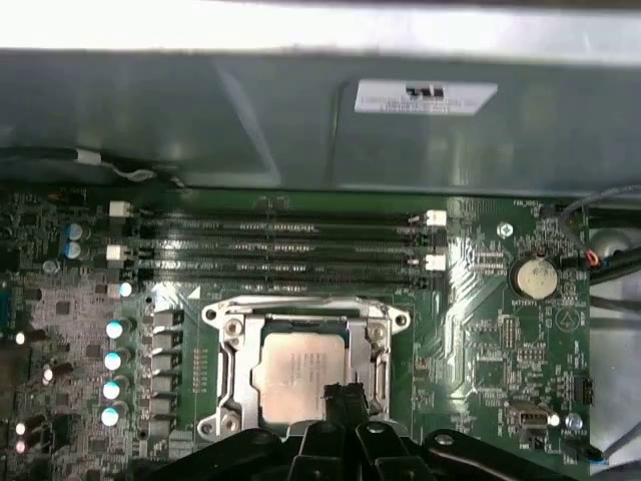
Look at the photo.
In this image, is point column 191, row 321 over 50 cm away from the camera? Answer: no
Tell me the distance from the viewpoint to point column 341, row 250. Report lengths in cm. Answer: About 19.7 cm.
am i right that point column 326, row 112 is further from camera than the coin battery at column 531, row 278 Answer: no
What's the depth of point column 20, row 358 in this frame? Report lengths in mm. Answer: 191 mm or so.
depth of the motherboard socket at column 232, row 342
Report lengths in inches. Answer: Depth: 7.6 in.
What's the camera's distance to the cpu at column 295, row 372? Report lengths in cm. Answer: Roughly 18.8 cm.
